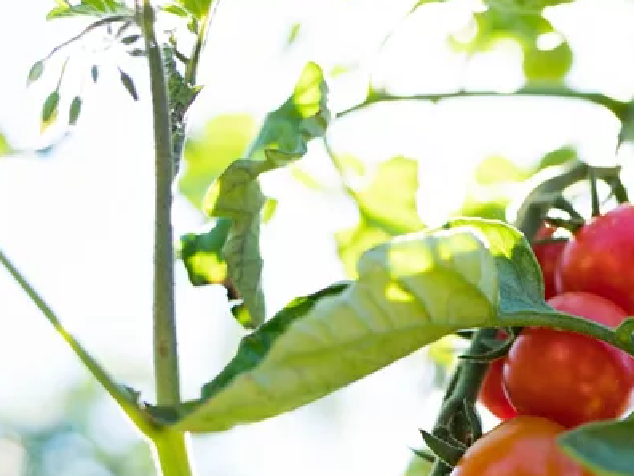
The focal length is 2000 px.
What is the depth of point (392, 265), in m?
0.338
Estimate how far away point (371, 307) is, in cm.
33.8
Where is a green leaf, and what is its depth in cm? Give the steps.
Position in the image: (352, 328)
Opposite edges: (176, 427), (489, 254)
Apparent size = sqrt((489 - 176)^2 + (427 - 254)^2) = 358 px
Physical size ≈ 6.0 cm
Depth = focal length * physical size / apparent size = 2000 * 6.0 / 358 = 33.5 cm
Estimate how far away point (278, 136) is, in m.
0.397
